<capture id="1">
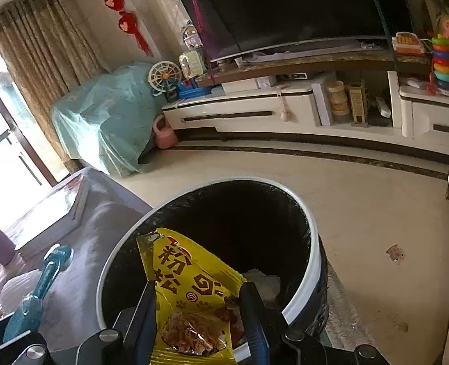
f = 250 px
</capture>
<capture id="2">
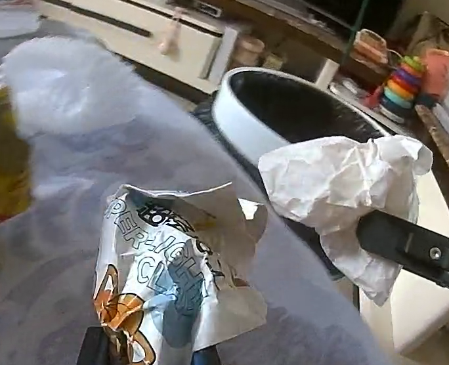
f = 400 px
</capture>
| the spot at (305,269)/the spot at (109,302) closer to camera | The spot at (109,302) |
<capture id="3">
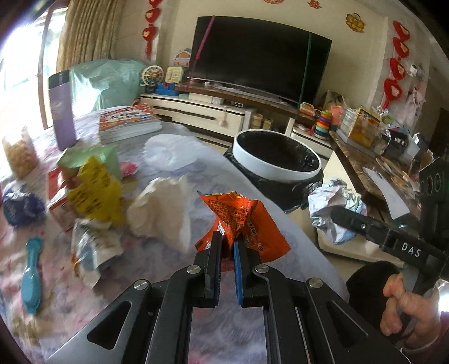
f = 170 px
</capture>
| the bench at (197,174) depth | 0.269 meters |
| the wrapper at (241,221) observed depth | 0.119 meters |
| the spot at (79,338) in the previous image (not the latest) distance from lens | 0.146 meters |
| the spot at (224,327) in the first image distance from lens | 0.110 meters |
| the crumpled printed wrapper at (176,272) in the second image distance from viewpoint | 0.110 meters |
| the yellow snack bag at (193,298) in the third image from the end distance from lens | 0.117 meters |
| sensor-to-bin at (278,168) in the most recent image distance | 0.305 meters |
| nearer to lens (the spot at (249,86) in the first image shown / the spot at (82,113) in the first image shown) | The spot at (249,86) in the first image shown |
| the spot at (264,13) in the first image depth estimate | 1.031 meters |
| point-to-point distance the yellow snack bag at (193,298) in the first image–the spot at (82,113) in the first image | 1.817 meters |
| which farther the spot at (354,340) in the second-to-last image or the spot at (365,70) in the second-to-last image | The spot at (365,70) in the second-to-last image |
